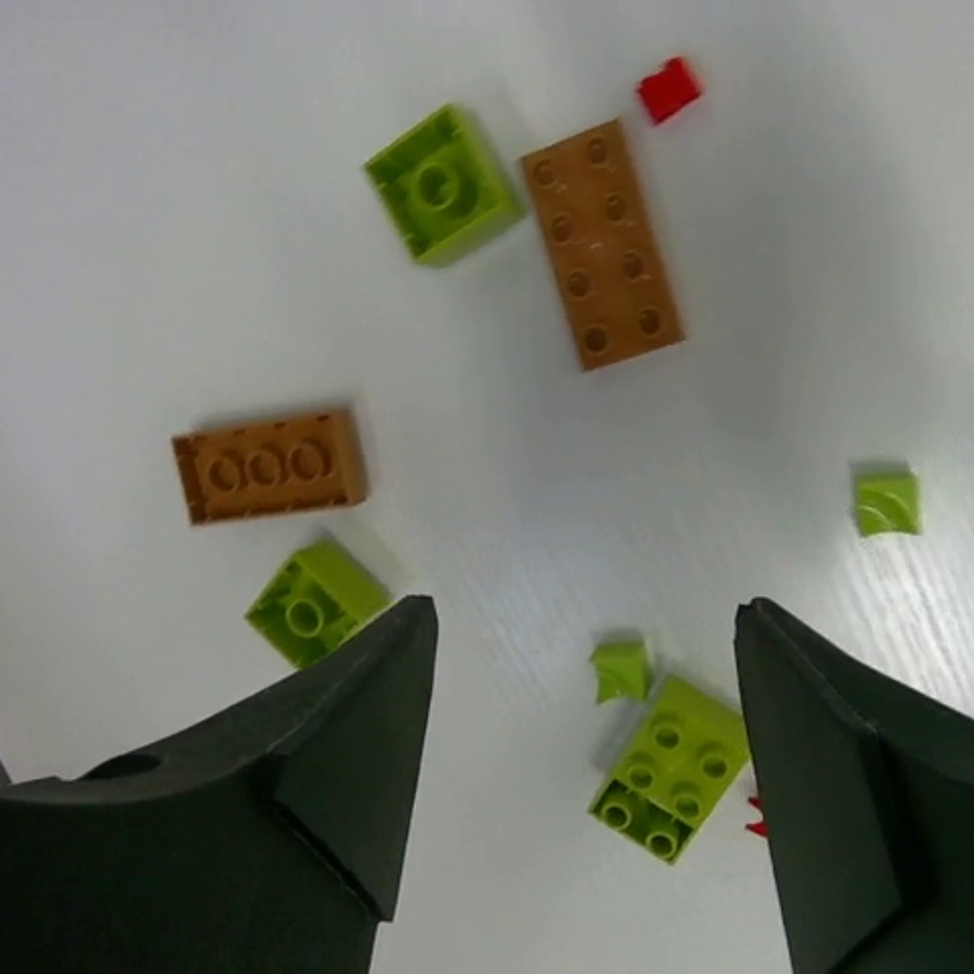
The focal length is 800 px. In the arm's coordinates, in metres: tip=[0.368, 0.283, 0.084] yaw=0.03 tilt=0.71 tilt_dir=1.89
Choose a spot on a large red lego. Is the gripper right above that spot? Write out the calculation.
Large red lego: at (668, 90)
Where the gripper would land: (665, 511)
Gap right in the picture ≈ 0.002 m
Gap up in the picture ≈ 0.118 m
Picture right, in the arm's axes = (cos(yaw), sin(yaw)) = (cos(0.03), sin(0.03)) = (1.000, 0.030)
Picture up, in the arm's axes = (-sin(yaw), cos(yaw)) = (-0.030, 1.000)
Move = gap right × picture right + gap up × picture up = 0.002 × (1.000, 0.030) + 0.118 × (-0.030, 1.000) = (-0.002, 0.118) m
Target = tip + move = (0.368, 0.283) + (-0.002, 0.118) = (0.366, 0.401) m
Length of the move = √((-0.002)² + 0.118²) = 0.118 m
Lined up (within 0.02 m)? 0.118 ≥ 0.02, so no
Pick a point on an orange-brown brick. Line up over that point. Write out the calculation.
Orange-brown brick: at (621, 315)
Where the gripper would land: (665, 511)
Gap right in the picture ≈ -0.011 m
Gap up in the picture ≈ 0.058 m
Picture right, in the arm's axes = (cos(yaw), sin(yaw)) = (cos(0.03), sin(0.03)) = (1.000, 0.030)
Picture up, in the arm's axes = (-sin(yaw), cos(yaw)) = (-0.030, 1.000)
Move = gap right × picture right + gap up × picture up = -0.011 × (1.000, 0.030) + 0.058 × (-0.030, 1.000) = (-0.013, 0.058) m
Target = tip + move = (0.368, 0.283) + (-0.013, 0.058) = (0.355, 0.341) m
Length of the move = √((-0.013)² + 0.058²) = 0.059 m
Lined up before moving (within 0.02 m)? 0.059 ≥ 0.02, so no
